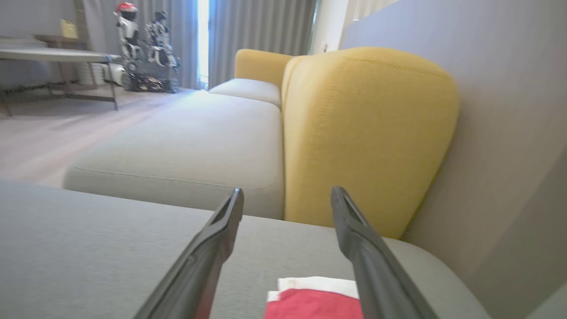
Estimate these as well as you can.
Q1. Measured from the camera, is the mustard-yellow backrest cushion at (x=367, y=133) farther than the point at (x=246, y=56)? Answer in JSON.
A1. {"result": false}

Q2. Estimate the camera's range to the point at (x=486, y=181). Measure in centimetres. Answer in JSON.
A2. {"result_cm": 37.2}

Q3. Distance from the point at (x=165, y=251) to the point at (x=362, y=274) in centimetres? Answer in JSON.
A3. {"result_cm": 28.7}

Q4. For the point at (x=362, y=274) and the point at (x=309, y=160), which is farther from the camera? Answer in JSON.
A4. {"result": "point at (x=309, y=160)"}

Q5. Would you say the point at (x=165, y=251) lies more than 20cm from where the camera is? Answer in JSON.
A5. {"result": true}

